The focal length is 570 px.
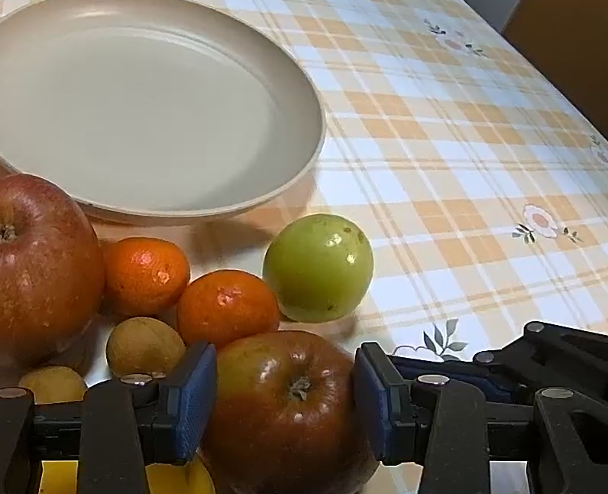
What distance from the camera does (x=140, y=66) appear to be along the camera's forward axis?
0.321m

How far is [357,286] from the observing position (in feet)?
0.776

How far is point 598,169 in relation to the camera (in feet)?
1.511

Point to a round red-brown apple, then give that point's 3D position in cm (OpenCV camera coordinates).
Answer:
(291, 414), at (-0.3, 4.4, 14.7)

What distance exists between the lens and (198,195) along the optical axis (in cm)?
27.5

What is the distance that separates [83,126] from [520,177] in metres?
0.301

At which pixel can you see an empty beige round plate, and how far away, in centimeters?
(142,101), 30.3 centimeters

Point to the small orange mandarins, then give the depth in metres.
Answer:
(228, 307), 0.204 metres

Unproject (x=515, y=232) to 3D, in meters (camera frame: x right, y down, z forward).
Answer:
(0.138, -0.008, 0.353)

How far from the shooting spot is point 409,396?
114 mm

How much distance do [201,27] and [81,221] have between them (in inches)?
8.47

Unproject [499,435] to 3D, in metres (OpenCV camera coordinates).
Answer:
(0.037, 0.035, 0.099)

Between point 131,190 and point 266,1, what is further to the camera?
point 266,1

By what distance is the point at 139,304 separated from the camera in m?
0.205

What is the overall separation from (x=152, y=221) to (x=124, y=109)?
3.72 inches

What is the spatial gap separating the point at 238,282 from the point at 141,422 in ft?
0.375

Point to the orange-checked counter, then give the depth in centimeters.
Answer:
(447, 131), 40.3 centimeters

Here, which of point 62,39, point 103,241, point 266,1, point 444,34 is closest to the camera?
point 103,241

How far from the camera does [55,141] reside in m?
0.262

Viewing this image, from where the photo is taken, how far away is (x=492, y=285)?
1.024 ft

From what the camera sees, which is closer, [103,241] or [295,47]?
[103,241]

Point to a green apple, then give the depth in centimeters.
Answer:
(319, 267), 22.8 centimeters
